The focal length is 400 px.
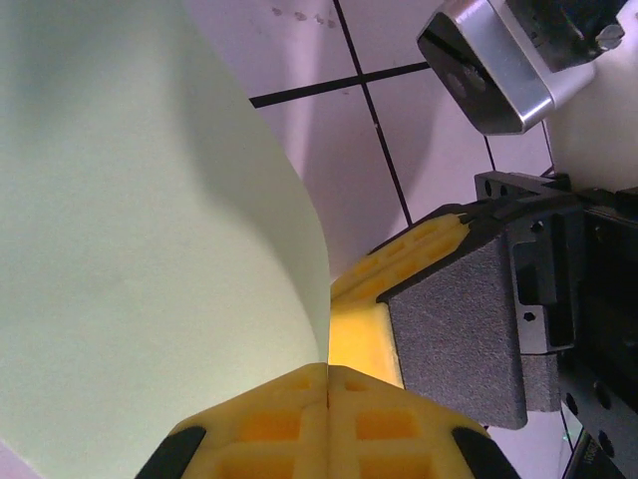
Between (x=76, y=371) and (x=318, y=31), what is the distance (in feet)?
0.501

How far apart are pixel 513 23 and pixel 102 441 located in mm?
152

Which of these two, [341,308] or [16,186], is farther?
[341,308]

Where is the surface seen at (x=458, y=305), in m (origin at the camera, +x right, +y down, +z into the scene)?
(0.038, 0.017, 0.105)

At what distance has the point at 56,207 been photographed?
0.101m

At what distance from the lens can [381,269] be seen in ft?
0.424

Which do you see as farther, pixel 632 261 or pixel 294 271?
pixel 294 271

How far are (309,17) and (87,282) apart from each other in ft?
0.438

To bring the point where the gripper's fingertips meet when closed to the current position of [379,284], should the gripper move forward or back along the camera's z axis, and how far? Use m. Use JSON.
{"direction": "forward", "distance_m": 0.025}

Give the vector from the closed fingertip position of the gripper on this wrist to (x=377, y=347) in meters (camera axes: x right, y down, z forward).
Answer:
(0.016, -0.004, 0.018)

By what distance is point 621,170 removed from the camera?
103 millimetres

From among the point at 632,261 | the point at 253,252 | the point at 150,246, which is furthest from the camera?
the point at 253,252

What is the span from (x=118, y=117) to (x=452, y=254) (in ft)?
0.331

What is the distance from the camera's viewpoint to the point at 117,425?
0.108 meters

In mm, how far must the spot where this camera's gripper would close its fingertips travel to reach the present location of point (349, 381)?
15

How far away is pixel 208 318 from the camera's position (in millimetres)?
125

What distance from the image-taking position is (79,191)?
104 mm

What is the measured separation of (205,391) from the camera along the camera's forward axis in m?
0.122

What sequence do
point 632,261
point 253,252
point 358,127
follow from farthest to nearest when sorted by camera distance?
point 358,127, point 253,252, point 632,261

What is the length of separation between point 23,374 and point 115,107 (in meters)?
0.073

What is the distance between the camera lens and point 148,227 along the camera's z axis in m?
0.115

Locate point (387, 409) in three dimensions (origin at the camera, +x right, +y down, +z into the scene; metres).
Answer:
(0.013, 0.030, 0.071)

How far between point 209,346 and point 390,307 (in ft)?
0.191

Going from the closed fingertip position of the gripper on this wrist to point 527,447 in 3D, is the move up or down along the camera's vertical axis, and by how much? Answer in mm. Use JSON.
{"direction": "down", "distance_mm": 100}

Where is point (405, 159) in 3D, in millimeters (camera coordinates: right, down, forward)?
(44, -41, 197)

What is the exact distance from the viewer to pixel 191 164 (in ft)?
0.409

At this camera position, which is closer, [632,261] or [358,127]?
[632,261]
